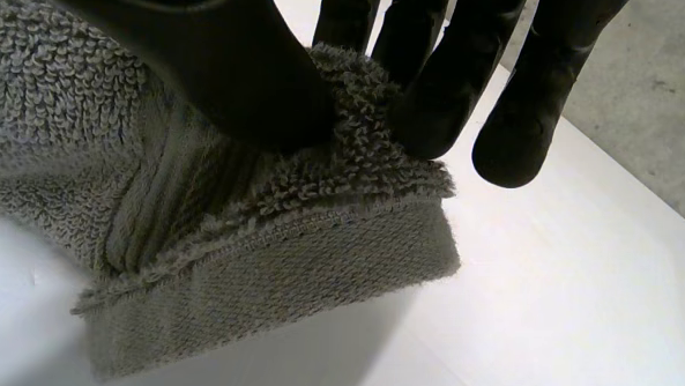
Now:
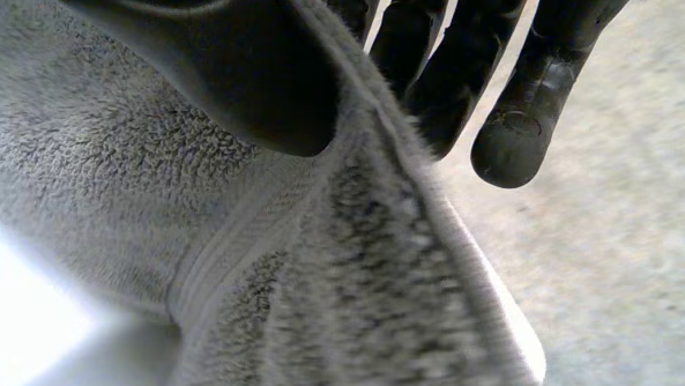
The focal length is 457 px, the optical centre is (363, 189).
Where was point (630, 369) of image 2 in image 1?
out of view
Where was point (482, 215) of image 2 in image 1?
[603, 110]
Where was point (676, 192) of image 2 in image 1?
out of view
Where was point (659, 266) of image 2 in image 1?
out of view
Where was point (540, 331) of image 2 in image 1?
out of view
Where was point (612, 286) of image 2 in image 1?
out of view
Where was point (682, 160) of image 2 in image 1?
out of view
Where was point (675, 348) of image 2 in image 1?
out of view
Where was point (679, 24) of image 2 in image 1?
out of view
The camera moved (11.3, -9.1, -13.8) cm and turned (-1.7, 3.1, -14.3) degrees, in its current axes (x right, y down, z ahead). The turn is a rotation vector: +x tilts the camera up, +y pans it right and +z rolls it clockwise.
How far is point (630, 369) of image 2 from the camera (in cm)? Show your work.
In image 1: out of view, so can't triangulate
Estimated depth ≈ 71.4 cm
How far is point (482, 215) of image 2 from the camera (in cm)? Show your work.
In image 1: (603, 110)
Lens distortion: small
With the camera's turn undone = (603, 110) rotated by (1.7, -3.1, 14.3) degrees = (587, 156)
Disparity in x = 587 - 482 = 105 px
Pixels from centre = 587 - 363 = 224 px
Depth = (focal length × move right - pixels from centre × move ahead) / disparity = (457 × 11.3 - 224 × (-13.8)) / 105 = (5164.1 - (-3091.2)) / 105 = 8255.3 / 105 = 78.6 cm
